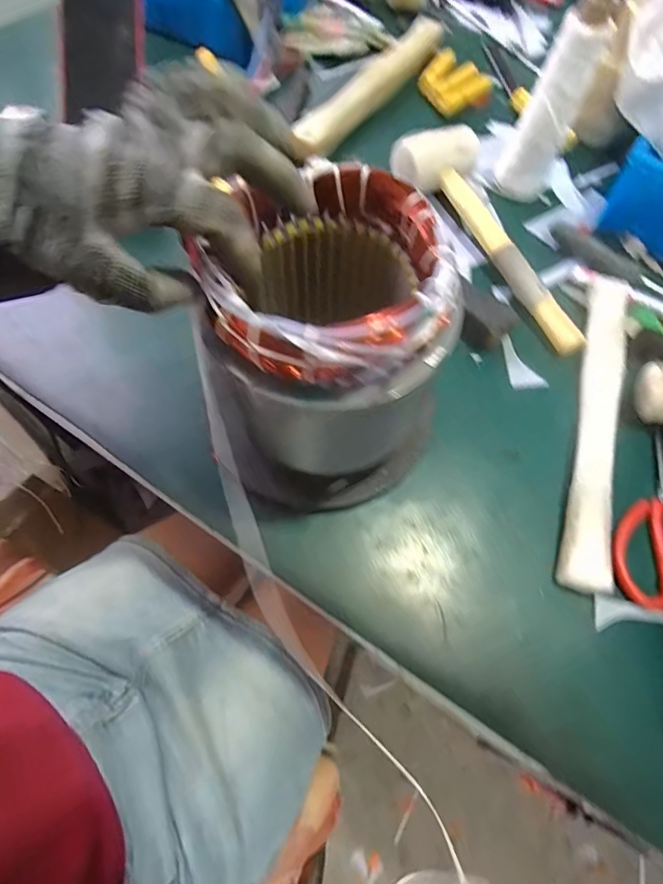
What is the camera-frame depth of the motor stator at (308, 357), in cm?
30.4
